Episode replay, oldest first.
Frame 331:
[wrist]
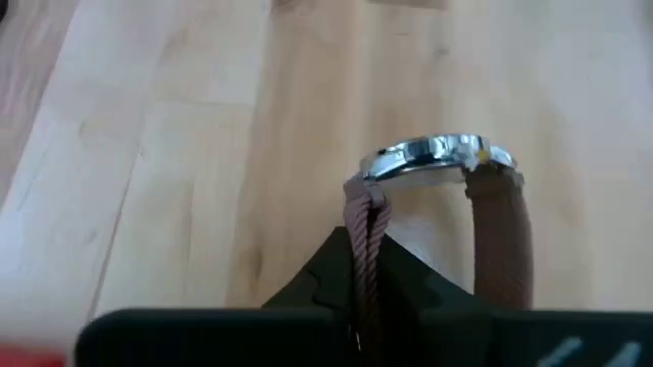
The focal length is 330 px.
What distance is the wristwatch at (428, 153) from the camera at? The picture puts the wristwatch at (428, 153) at a depth of 8.6 cm.
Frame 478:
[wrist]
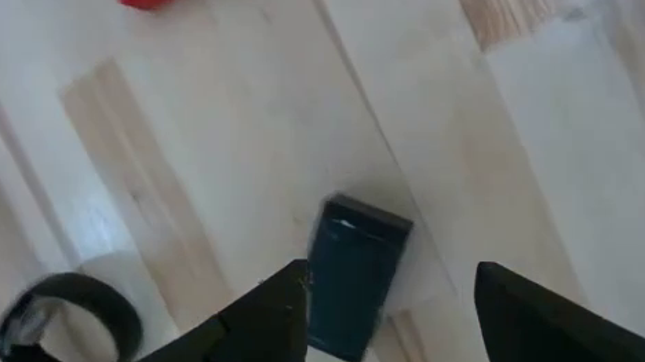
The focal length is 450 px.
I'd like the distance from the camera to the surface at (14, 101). The scene depth at the surface at (14, 101) is 22.7 cm.
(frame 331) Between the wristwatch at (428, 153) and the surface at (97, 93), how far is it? A straight line from the surface at (97, 93) to the wristwatch at (428, 153) would be 13.6 cm long.
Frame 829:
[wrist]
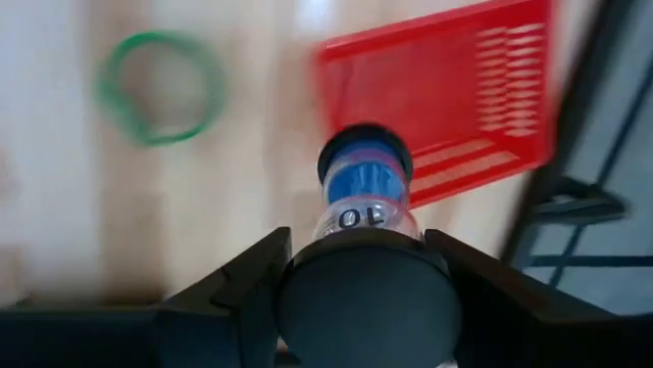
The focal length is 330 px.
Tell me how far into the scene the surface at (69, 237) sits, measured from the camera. The surface at (69, 237) is at a depth of 22.7 cm.
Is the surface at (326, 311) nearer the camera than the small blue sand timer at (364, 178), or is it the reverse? From the camera's viewpoint, the closer of the surface at (326, 311) and the small blue sand timer at (364, 178) is the surface at (326, 311).
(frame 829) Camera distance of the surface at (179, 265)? The distance from the camera to the surface at (179, 265) comes out to 25.7 cm.
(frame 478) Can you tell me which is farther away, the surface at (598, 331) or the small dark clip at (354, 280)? Checking the surface at (598, 331) against the small dark clip at (354, 280), the farther from the camera turns out to be the small dark clip at (354, 280).
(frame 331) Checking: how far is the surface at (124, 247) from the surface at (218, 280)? distance from the surface at (124, 247) to the surface at (218, 280) is roughly 3.7 cm
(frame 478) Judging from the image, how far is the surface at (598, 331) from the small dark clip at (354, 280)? From the surface at (598, 331) to the small dark clip at (354, 280) it is 10.8 cm.
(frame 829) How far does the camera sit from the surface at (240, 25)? Along the camera's viewing axis, the surface at (240, 25) is 20.8 cm out.
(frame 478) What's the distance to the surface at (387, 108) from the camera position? Looking through the camera, the surface at (387, 108) is about 17.0 cm away.
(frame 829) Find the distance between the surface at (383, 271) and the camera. The range from the camera to the surface at (383, 271) is 6.9 cm.
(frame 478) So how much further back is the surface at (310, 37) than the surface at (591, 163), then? Behind the surface at (591, 163), at a greater camera distance, sits the surface at (310, 37), by 2.5 cm.
